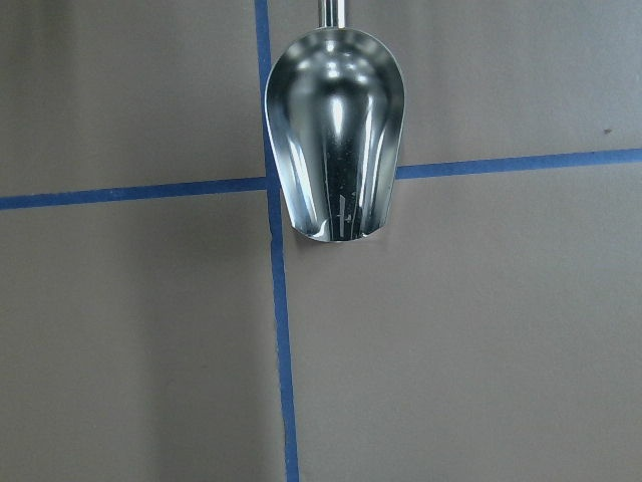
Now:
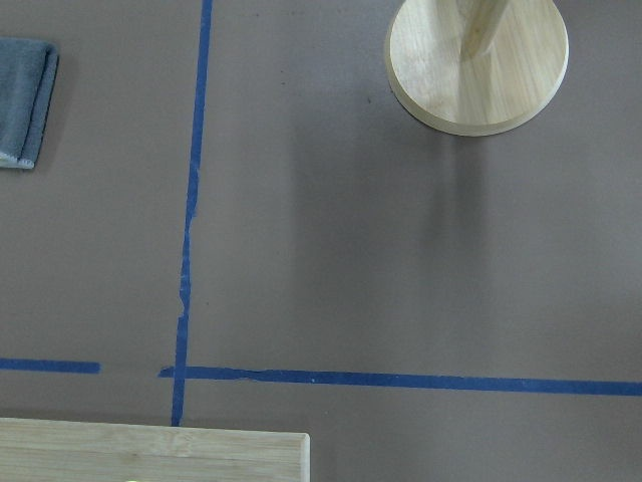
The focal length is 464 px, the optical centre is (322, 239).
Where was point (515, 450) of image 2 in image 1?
[106, 256]
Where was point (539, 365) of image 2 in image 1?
[126, 173]
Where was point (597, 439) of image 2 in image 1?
[180, 237]
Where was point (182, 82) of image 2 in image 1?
out of view
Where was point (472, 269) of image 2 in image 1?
[60, 85]
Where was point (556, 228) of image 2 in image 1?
[139, 36]
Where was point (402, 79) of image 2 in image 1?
out of view
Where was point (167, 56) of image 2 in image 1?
out of view
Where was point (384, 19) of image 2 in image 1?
out of view
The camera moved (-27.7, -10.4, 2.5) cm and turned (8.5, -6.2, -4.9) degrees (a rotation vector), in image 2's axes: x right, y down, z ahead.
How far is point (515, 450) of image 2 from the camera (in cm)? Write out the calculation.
Same point in image 1: (106, 256)
Lens distortion: small
Without the rotation = (106, 256) rotated by (-8.5, 6.2, 4.9) degrees = (158, 308)
Parallax in x = 158 - 515 = -357 px
Pixels from centre = 158 - 322 = -164 px
Depth = (focal length × move right - pixels from centre × move ahead) / parallax = (464 × (-27.7) - (-164) × 2.5) / (-357) = (-12852.8 - (-410)) / (-357) = -12442.8 / (-357) = 34.9 cm
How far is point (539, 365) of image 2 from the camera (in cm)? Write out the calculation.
Same point in image 1: (126, 173)
Lens distortion: small
Without the rotation = (126, 173) rotated by (-8.5, 6.2, 4.9) degrees = (188, 230)
Parallax in x = 188 - 539 = -351 px
Pixels from centre = 188 - 322 = -134 px
Depth = (focal length × move right - pixels from centre × move ahead) / parallax = (464 × (-27.7) - (-134) × 2.5) / (-351) = (-12852.8 - (-335)) / (-351) = -12517.8 / (-351) = 35.7 cm
